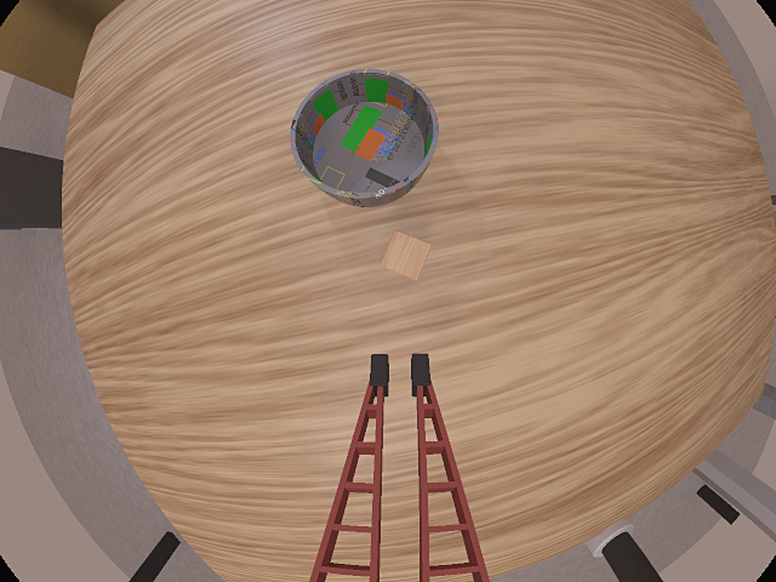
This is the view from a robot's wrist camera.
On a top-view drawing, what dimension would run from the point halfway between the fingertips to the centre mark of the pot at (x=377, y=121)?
5.4 inches.
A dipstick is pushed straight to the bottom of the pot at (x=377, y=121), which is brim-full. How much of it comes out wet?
1.7 inches.
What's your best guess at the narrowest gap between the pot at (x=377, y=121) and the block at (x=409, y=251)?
0.9 inches.
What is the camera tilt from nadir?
6 deg.
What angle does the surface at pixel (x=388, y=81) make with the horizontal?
88 deg.
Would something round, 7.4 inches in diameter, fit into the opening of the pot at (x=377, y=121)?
No.
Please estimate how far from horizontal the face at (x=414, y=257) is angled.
0 deg.
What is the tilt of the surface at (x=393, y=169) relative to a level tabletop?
0 deg.
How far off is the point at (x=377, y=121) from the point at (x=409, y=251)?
4.6 inches.
